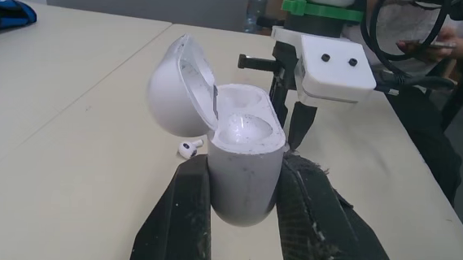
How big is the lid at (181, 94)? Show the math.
True size ≈ 2.6 cm
Edges: (170, 46), (192, 136)
Size in the image = √((192 − 170)² + (136 − 46)²) = 93 px
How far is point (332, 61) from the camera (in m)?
0.218
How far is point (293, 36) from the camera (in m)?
0.242
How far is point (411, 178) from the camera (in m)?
0.308
